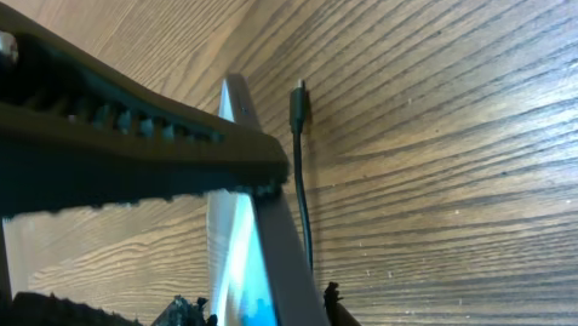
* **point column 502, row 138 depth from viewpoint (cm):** 17.0
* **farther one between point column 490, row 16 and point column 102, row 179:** point column 490, row 16
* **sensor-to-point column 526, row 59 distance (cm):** 16.3
